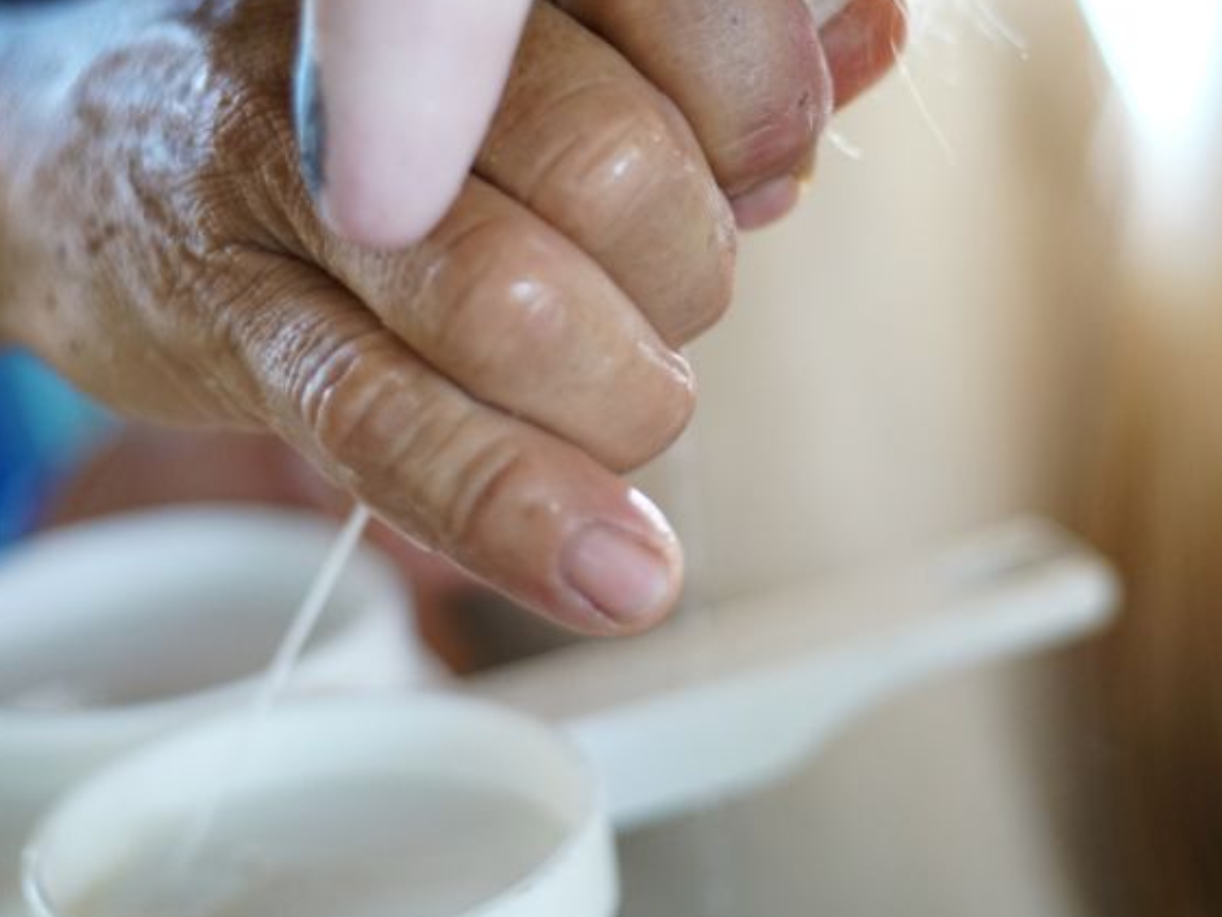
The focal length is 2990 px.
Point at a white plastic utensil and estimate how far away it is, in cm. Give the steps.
Pixel: (530, 756)
Edges: (33, 905), (1114, 582)
Size in the image = √((1114 − 33)² + (905 − 582)²) = 1128 px
True size ≈ 15.0 cm
Distance = focal length × true size ÷ size in the image = 2990 × 15.0 ÷ 1128 = 39.8 cm
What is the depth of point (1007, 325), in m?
0.531
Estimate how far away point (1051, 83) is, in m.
0.506
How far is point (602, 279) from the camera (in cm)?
33.4
